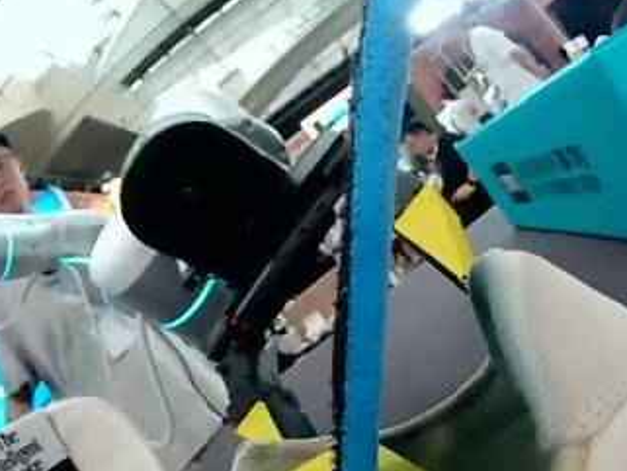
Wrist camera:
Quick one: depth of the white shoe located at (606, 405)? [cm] 5.7 cm.
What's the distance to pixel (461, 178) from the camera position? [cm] 262.1 cm.
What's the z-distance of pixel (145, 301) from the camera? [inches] 14.0 in.
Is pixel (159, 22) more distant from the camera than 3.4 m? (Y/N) Y.
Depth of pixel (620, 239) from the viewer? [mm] 272 mm.
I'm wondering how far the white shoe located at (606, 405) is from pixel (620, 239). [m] 0.293 m.
